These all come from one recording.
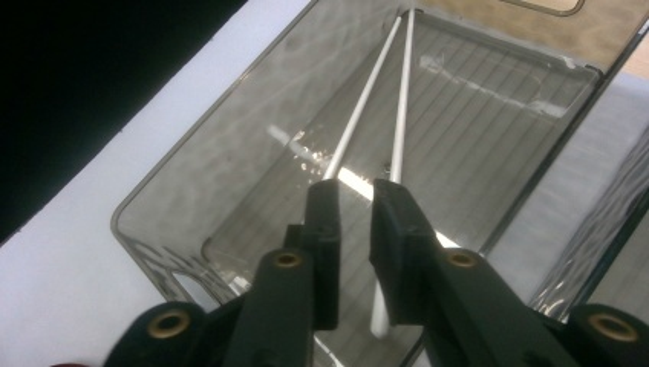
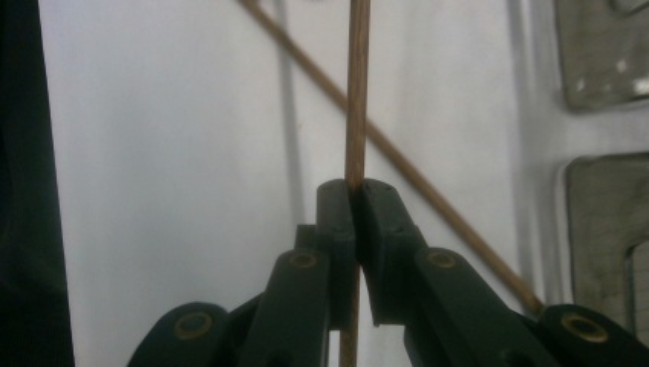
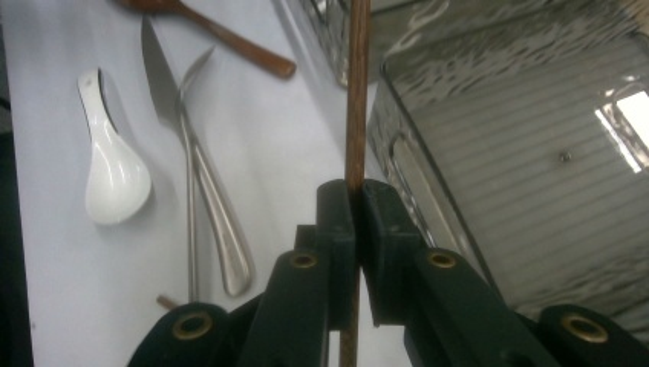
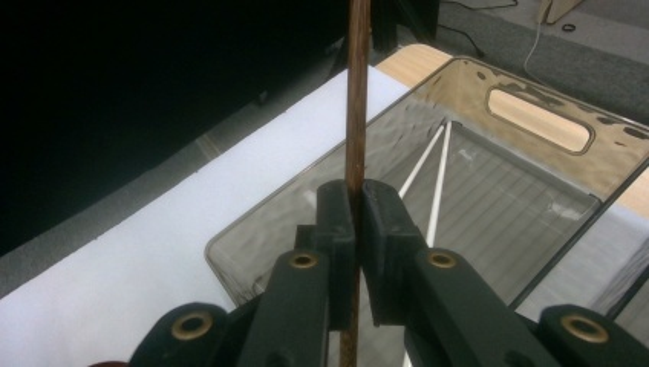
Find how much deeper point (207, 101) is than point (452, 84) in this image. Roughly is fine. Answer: 0.88 m
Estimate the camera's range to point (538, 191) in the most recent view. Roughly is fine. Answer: 0.27 m
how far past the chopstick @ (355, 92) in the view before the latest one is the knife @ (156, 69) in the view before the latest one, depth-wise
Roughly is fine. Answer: 0.16 m
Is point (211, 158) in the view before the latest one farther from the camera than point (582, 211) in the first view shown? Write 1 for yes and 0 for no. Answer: 1
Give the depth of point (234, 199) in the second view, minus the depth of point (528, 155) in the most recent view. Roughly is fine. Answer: -0.14 m
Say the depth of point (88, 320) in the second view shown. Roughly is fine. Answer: 0.15 m
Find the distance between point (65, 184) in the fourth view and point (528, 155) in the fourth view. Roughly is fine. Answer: 1.28 m
